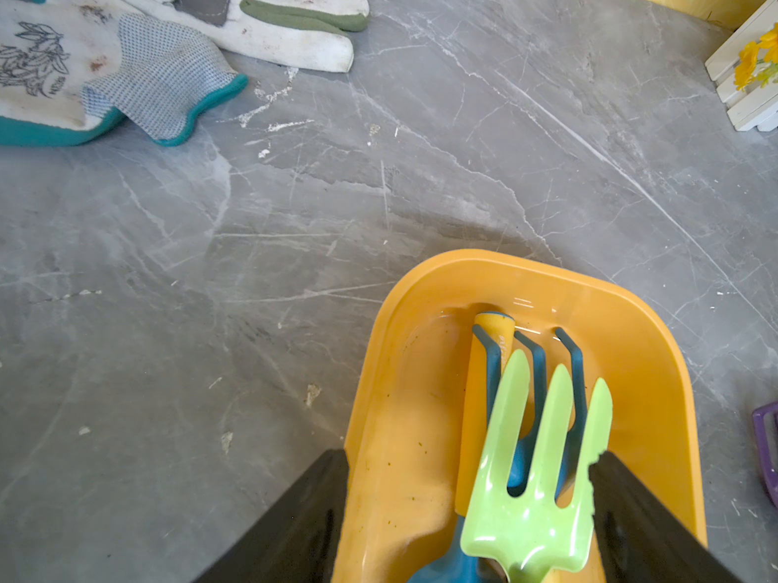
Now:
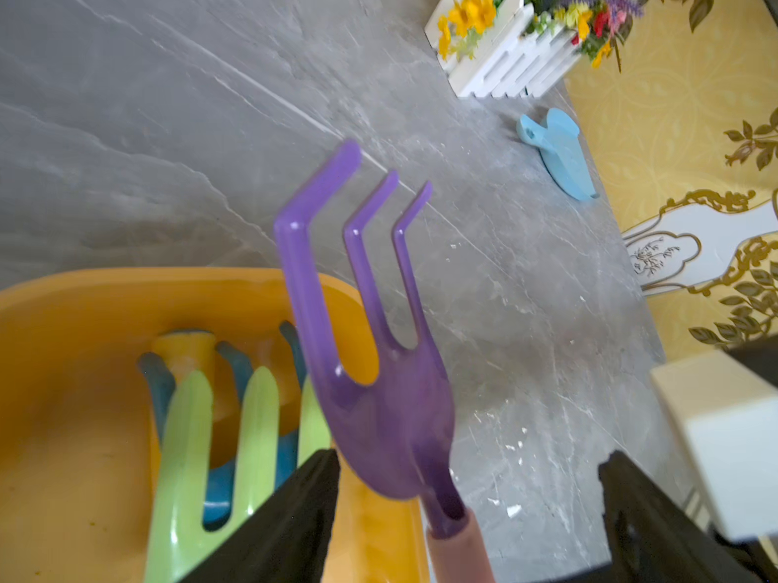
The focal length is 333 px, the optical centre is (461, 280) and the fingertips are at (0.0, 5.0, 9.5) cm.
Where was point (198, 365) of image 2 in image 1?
[508, 345]
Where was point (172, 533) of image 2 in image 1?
[487, 481]
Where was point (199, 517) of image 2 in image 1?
[507, 478]
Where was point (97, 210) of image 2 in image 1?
[449, 209]
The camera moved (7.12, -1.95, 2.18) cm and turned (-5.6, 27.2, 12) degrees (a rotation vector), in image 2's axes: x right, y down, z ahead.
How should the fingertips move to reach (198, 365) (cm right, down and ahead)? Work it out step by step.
Match in image 1: (508, 345)
Lens distortion: small
Without the rotation = (508, 345) rotated by (5.6, -27.2, -12) degrees = (357, 319)
Disparity in x = 357 - 198 = 159 px
Pixels from centre = 357 - 461 = -104 px
Depth = (focal length * move right - pixels from centre * move ahead) / disparity = (333 * 7.12 - (-104) * 2.18) / 159 = (2370.96 - (-226.72)) / 159 = 2597.68 / 159 = 16.3 cm
Right of the camera ~ -12.9 cm
Down from the camera ~ 3.9 cm
Offset = (right, down, depth) - fingertips = (-12.9, 3.9, 16.3) - (0.0, 5.0, 9.5) = (-12.9, -1.1, 6.8) cm
Between the fingers? no
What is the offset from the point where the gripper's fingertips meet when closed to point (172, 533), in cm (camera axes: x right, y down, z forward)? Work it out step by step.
Match in image 1: (487, 481)
Lens distortion: small
Without the rotation = (487, 481) rotated by (5.6, -27.2, -12) degrees = (366, 454)
Disparity in x = 366 - 172 = 194 px
Pixels from centre = 366 - 461 = -95 px
Depth = (focal length * move right - pixels from centre * move ahead) / disparity = (333 * 7.12 - (-95) * 2.18) / 194 = (2370.96 - (-207.1)) / 194 = 2578.06 / 194 = 13.3 cm
Right of the camera ~ -11.6 cm
Down from the camera ~ 9.5 cm
Offset = (right, down, depth) - fingertips = (-11.6, 9.5, 13.3) - (0.0, 5.0, 9.5) = (-11.6, 4.5, 3.8) cm
Between the fingers? no
